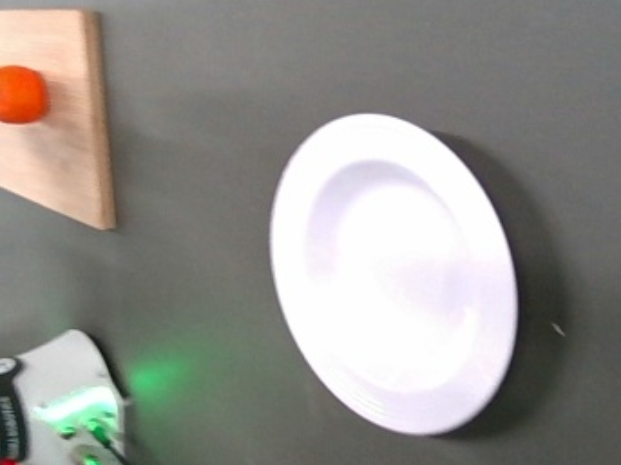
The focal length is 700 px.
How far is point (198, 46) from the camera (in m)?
0.616
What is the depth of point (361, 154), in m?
0.466
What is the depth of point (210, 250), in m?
0.672
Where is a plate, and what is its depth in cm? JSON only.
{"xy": [390, 246], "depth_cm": 49.1}
